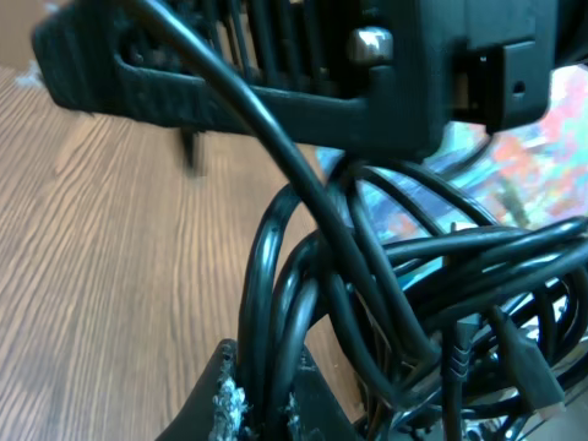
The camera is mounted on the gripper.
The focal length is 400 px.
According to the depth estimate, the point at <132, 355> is 36 cm from the camera.
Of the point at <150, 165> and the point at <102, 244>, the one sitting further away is the point at <150, 165>.
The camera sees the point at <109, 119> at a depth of 63 cm.
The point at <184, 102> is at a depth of 8 cm.
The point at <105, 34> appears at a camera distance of 7 cm.
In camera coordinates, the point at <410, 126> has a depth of 8 cm.
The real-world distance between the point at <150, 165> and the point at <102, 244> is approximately 18 cm.
